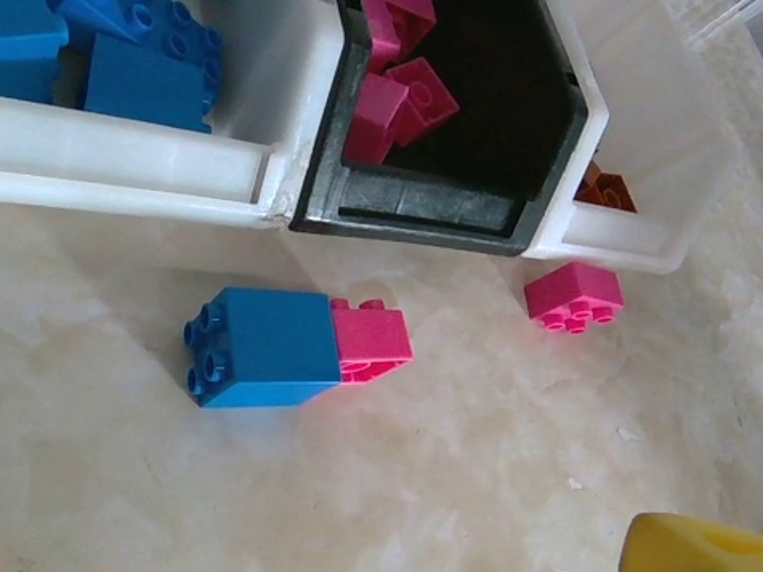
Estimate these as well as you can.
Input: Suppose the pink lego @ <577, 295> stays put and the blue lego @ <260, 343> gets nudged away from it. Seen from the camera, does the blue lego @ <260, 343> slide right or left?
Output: Left
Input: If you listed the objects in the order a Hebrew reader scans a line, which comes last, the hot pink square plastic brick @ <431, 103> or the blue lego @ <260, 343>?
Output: The blue lego
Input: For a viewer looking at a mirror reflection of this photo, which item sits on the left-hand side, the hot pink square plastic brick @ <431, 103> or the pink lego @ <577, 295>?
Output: The pink lego
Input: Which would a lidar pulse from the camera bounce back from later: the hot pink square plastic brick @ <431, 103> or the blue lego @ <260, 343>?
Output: The hot pink square plastic brick
